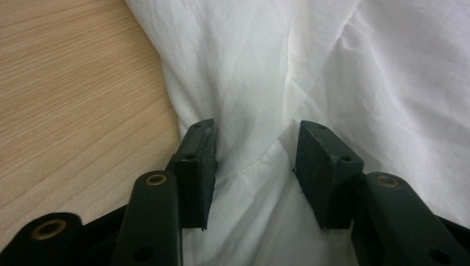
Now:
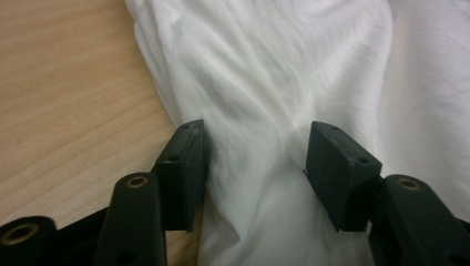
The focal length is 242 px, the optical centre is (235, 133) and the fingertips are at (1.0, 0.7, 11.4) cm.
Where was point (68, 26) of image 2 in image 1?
[78, 24]
